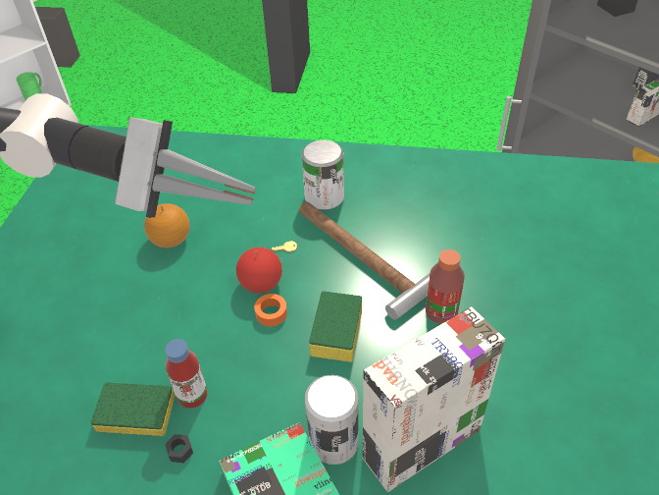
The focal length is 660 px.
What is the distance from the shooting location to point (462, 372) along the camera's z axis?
0.740 m

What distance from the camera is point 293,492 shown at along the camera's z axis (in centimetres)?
81.8

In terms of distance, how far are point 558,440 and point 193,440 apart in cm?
49.4

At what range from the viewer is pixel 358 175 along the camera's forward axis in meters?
1.280

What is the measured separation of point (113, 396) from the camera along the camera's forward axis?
3.041 ft

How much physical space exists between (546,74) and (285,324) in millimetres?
1345

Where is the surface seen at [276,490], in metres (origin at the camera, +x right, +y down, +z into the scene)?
(-0.067, 0.304, 0.820)

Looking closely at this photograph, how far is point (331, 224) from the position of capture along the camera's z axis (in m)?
1.153

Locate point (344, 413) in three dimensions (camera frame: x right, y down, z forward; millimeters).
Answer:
(18, 200, 793)

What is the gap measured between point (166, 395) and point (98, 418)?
0.319 feet

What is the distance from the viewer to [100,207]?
124.1cm

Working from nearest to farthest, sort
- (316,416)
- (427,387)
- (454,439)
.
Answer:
(427,387) → (316,416) → (454,439)

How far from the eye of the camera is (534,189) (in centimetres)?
123.6

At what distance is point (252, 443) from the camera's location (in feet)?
2.953

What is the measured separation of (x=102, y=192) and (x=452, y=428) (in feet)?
2.667

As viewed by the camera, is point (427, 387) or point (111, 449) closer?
point (427, 387)

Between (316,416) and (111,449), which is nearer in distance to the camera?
(316,416)
